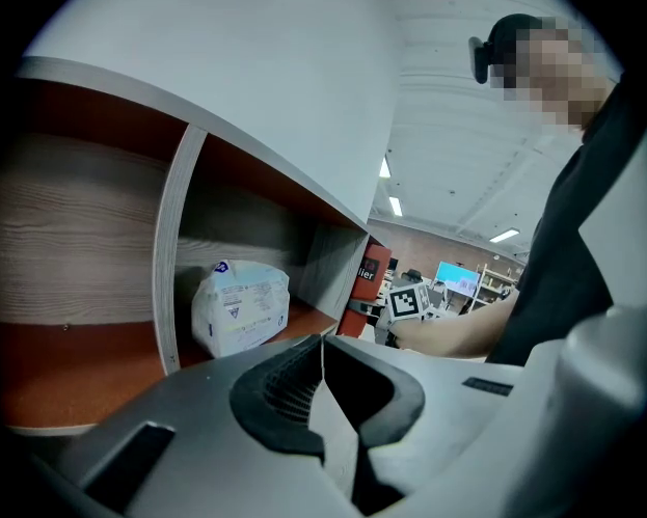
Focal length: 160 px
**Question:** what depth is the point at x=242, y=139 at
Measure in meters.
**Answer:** 0.076 meters

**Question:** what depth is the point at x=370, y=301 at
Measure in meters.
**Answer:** 0.364 meters

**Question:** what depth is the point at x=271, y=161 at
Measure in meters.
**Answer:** 0.098 meters

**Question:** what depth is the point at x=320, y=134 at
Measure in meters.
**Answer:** 0.284 meters

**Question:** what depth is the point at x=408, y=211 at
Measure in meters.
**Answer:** 4.479 meters

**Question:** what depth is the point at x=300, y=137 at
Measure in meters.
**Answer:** 0.250 meters

